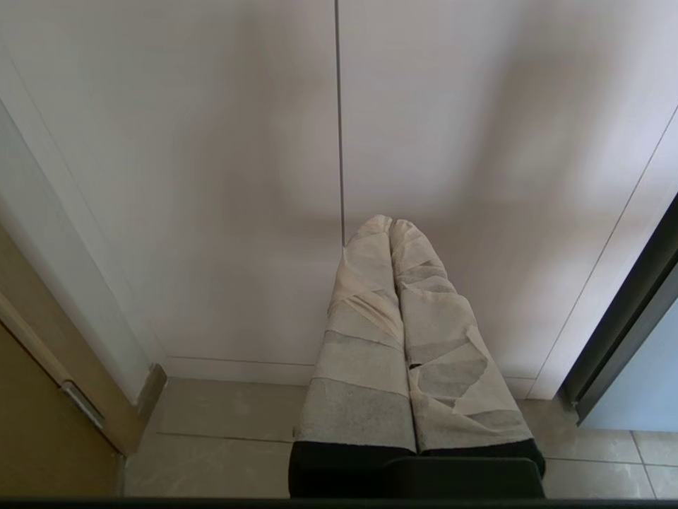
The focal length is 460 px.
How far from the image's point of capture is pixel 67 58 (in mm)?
614

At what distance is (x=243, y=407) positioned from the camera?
1150 mm

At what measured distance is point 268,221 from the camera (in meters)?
0.80

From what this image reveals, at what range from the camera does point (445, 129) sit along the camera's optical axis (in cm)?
66.1

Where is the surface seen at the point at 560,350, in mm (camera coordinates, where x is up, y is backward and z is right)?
(-208, -1011, 478)

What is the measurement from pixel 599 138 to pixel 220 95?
53.1cm

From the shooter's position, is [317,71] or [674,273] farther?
[674,273]

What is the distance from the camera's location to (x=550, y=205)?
2.434ft

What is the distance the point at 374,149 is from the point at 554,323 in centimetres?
54.7

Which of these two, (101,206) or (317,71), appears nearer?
(317,71)

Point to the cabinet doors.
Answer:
[214, 177]

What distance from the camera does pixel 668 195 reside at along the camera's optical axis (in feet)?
2.35

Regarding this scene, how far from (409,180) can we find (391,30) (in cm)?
22.5

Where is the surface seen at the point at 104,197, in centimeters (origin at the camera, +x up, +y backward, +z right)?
(9.4, -77.6, -38.7)

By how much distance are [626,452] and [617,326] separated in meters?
0.37

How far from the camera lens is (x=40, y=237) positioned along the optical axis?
28.70 inches

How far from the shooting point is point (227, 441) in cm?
108.9
